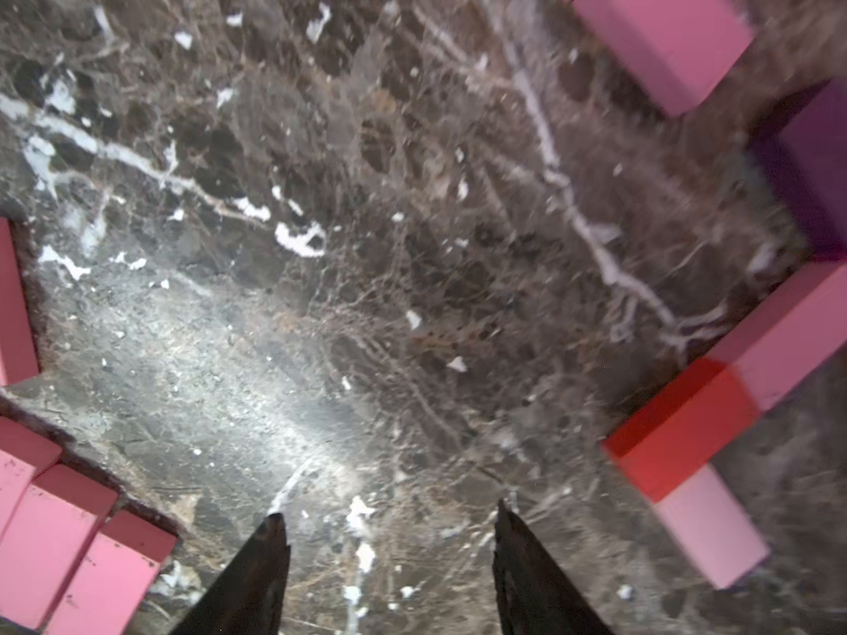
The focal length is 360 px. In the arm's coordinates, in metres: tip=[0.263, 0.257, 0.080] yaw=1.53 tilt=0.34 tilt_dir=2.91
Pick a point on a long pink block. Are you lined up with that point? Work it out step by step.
Long pink block: pixel (66, 504)
Spot straight below the gripper: (380, 423)
Error right in the picture ≈ -0.130 m
Error up in the picture ≈ -0.024 m
Picture right, in the arm's axes = (cos(yaw), sin(yaw)) = (cos(1.53), sin(1.53)) = (0.041, 0.999)
Picture up, in the arm's axes = (-sin(yaw), cos(yaw)) = (-0.999, 0.041)
Move = error right · picture right + error up · picture up = -0.130 · (0.041, 0.999) + (-0.024) · (-0.999, 0.041) = (0.019, -0.131) m
Goal = tip + move = (0.263, 0.257) + (0.019, -0.131) = (0.282, 0.126) m
Distance to move = √(0.019² + (-0.131)²) = 0.132 m
Lined up (within 0.02 m)? 0.132 ≥ 0.02, so no
